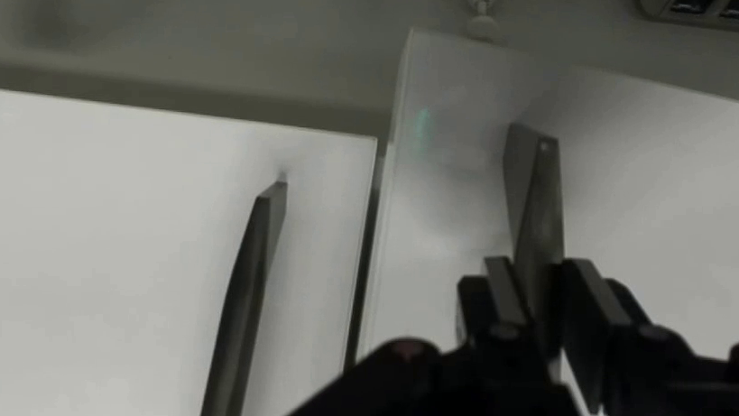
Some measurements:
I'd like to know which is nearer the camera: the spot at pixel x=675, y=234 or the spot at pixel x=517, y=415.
The spot at pixel x=517, y=415.
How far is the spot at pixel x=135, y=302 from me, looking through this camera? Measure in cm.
Approximately 28.0 centimeters.
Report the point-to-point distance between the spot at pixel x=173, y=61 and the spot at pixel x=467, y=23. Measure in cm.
Approximately 32.1 centimeters.
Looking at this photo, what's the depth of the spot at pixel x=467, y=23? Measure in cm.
Approximately 72.6 centimeters.
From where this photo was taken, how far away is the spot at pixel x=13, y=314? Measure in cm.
Approximately 28.0 centimeters.
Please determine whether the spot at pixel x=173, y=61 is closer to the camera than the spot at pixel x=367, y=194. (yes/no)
No.
